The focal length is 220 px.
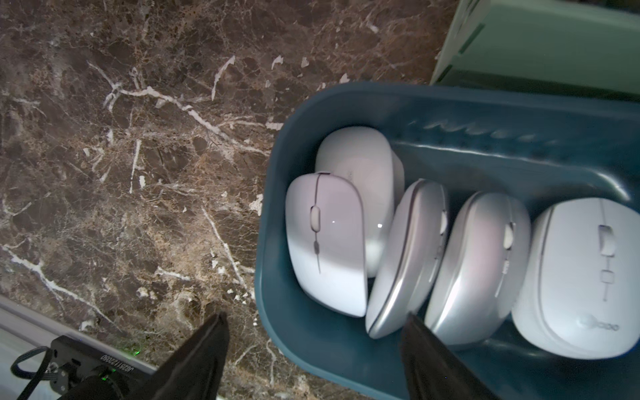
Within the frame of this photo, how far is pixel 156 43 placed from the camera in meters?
0.220

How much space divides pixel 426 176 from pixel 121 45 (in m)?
0.318

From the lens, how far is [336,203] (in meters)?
0.133

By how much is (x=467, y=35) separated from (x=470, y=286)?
0.130 meters

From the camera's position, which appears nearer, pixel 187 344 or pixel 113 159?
pixel 187 344

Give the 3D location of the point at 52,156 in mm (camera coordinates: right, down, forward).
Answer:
(-311, -48, 266)

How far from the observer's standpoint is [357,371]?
14.0cm

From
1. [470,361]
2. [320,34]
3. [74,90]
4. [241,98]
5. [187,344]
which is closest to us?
[187,344]

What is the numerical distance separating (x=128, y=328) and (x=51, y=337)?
0.136 metres

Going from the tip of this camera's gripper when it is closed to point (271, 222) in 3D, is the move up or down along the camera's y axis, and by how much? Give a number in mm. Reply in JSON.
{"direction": "up", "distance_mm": 36}

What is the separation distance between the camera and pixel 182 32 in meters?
0.213

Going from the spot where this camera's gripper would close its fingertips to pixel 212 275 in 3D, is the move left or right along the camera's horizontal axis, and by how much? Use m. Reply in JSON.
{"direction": "left", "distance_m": 0.102}

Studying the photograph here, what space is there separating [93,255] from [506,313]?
40.5cm

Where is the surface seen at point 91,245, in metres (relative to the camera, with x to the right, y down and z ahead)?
(-0.262, 0.051, 0.264)

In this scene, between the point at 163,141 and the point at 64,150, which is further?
the point at 64,150

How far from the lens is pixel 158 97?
0.739 feet

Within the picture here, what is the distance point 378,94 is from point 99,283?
1.168 feet

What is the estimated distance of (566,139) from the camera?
0.419 ft

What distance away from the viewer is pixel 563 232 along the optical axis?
0.462 ft

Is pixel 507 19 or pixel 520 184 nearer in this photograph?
pixel 507 19

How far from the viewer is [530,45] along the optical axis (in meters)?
0.097

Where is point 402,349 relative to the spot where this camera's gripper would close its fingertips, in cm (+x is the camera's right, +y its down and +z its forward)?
(3.9, 1.1, 0.2)

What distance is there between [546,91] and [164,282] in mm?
344

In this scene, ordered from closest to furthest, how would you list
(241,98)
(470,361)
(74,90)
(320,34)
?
(470,361), (320,34), (241,98), (74,90)

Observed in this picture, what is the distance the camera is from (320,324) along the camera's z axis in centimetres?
16.7

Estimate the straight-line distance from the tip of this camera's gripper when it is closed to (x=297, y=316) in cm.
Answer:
7.5

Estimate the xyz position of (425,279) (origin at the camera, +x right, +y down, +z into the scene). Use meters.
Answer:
(0.073, 0.049, 0.145)
